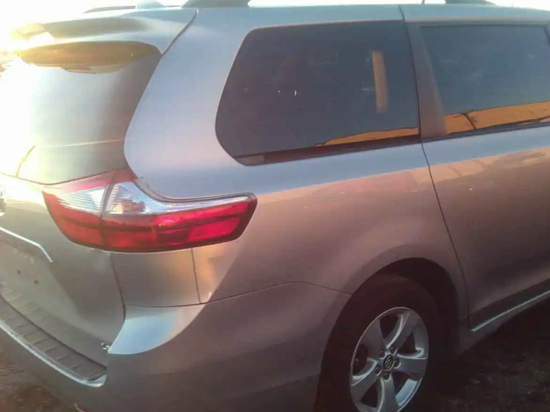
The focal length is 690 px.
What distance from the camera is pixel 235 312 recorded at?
2262mm

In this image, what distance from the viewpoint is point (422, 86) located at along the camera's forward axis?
2928mm

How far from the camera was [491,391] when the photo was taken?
3.29 meters

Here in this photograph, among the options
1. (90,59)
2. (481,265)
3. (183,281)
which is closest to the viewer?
(183,281)

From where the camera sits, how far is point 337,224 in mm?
2478

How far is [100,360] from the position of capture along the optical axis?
239 cm

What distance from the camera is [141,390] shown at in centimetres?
223

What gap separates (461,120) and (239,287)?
1.39 m

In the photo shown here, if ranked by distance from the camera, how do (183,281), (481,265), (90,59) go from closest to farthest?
(183,281)
(90,59)
(481,265)

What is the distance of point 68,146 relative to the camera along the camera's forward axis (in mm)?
2430

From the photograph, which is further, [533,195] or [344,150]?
[533,195]

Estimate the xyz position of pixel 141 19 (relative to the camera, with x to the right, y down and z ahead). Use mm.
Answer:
(-469, -660, 2557)

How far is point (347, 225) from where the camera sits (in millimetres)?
2506

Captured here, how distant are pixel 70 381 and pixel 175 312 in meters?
0.55

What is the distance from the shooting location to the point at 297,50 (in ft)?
8.53

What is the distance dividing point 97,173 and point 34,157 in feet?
1.40

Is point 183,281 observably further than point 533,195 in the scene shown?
No

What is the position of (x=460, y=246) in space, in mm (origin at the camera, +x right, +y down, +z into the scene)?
(805, 174, 2949)

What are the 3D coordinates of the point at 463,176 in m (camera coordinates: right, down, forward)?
(0.81, -0.13, 2.92)

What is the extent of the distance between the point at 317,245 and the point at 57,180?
2.94 feet

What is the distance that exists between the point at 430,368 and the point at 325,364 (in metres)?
0.68

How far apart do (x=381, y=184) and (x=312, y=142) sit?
1.05 feet
